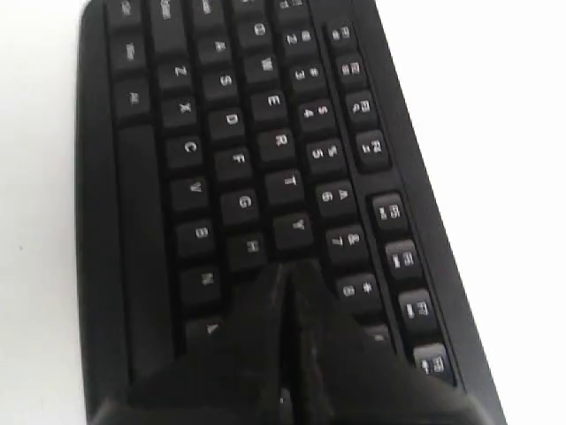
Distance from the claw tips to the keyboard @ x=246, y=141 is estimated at 8.6 cm.
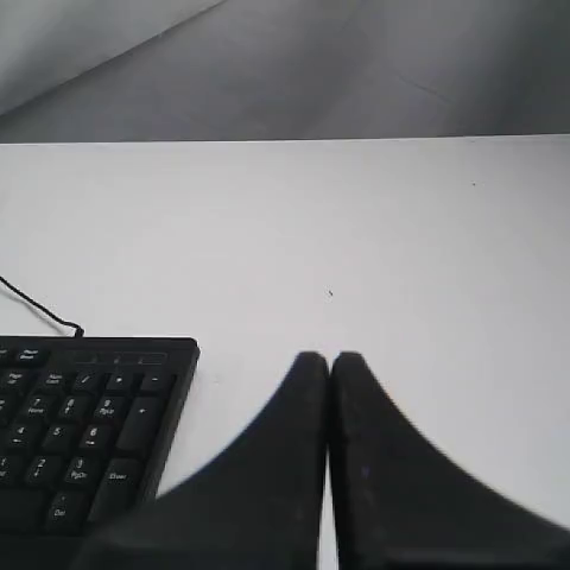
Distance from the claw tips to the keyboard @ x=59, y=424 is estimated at 24.3 cm.
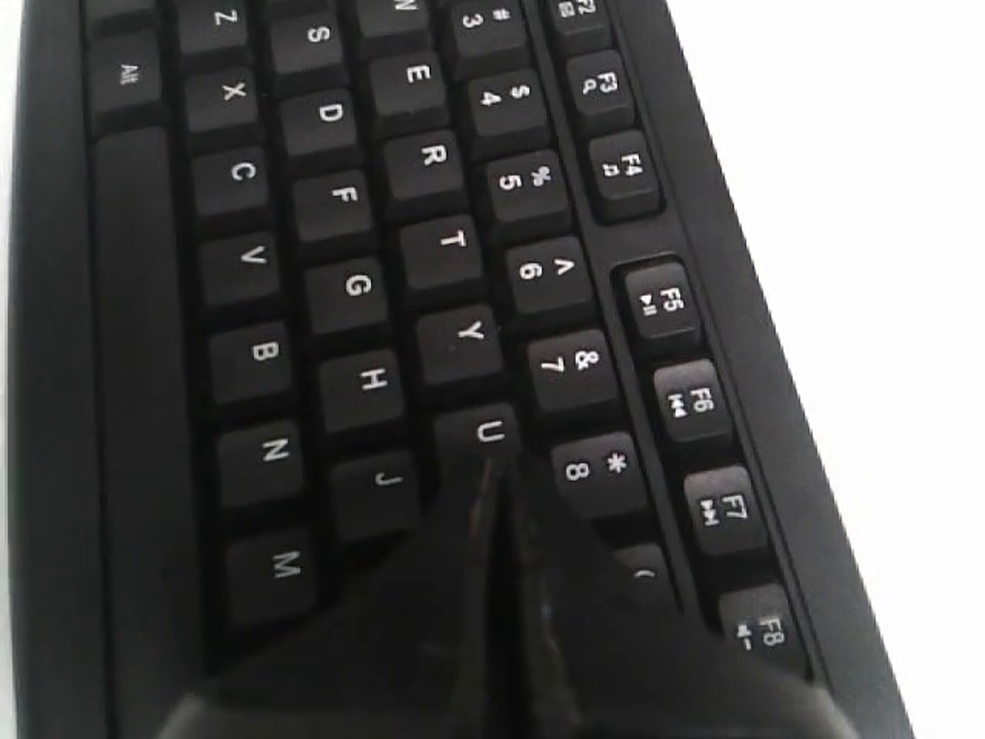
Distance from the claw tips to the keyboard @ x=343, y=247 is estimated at 6.5 cm.
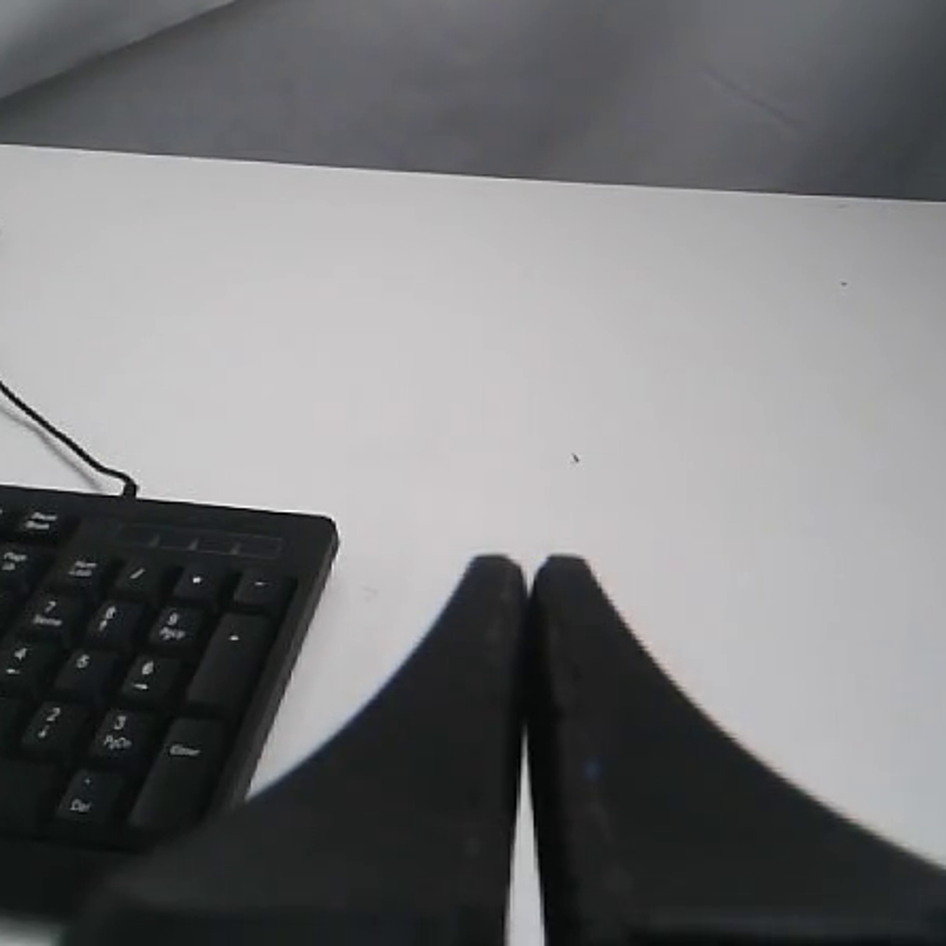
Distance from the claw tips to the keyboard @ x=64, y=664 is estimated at 24.0 cm.
